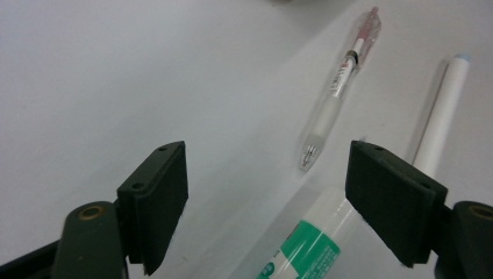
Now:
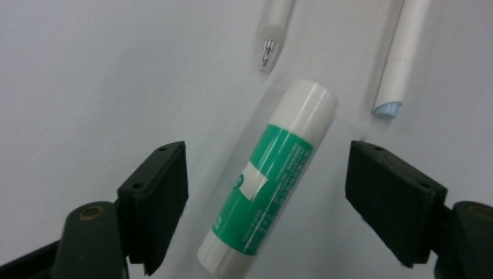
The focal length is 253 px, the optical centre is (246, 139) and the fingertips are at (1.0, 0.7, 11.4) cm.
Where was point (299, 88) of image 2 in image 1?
[333, 195]
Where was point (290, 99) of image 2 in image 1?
[325, 202]
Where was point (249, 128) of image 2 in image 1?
[280, 217]
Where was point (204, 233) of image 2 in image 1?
out of view
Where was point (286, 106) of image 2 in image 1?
[320, 207]
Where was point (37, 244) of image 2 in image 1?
out of view
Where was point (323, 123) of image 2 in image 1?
[352, 230]
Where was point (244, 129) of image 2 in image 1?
[276, 217]
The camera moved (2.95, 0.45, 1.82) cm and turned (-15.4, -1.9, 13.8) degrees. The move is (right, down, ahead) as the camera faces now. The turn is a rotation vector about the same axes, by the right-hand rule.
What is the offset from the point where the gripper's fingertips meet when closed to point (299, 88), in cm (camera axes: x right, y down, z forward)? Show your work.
In image 1: (333, 195)
Lens distortion: small
With the camera's turn undone = (333, 195) rotated by (15.4, 1.9, -13.8) degrees = (344, 104)
Disparity in x = 344 - 299 = 45 px
Pixels from centre = 344 - 246 = 98 px
Depth = (focal length * move right - pixels from centre * move ahead) / disparity = (253 * 2.95 - 98 * 1.82) / 45 = (746.35 - 178.36) / 45 = 567.99 / 45 = 12.6 cm
Right of the camera = (x - centre x) * depth / focal length = (299 - 246) * 12.6 / 253 = 2.6 cm
Down from the camera = (y - centre y) * depth / focal length = (88 - 139) * 12.6 / 253 = -2.5 cm
From the fingertips = (right, down, depth) - fingertips = (2.6, -2.5, 12.6) - (1.0, 0.7, 11.4) = (1.6, -3.2, 1.2) cm
Between the fingers? no
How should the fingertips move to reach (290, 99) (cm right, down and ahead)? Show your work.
In image 1: (325, 202)
Lens distortion: small
With the camera's turn undone = (325, 202) rotated by (15.4, 1.9, -13.8) degrees = (337, 112)
Disparity in x = 337 - 290 = 47 px
Pixels from centre = 337 - 246 = 91 px
Depth = (focal length * move right - pixels from centre * move ahead) / disparity = (253 * 2.95 - 91 * 1.82) / 47 = (746.35 - 165.62) / 47 = 580.73 / 47 = 12.4 cm
Right of the camera = (x - centre x) * depth / focal length = (290 - 246) * 12.4 / 253 = 2.2 cm
Down from the camera = (y - centre y) * depth / focal length = (99 - 139) * 12.4 / 253 = -2.0 cm
From the fingertips = (right, down, depth) - fingertips = (2.2, -2.0, 12.4) - (1.0, 0.7, 11.4) = (1.2, -2.7, 1.0) cm
Between the fingers? no
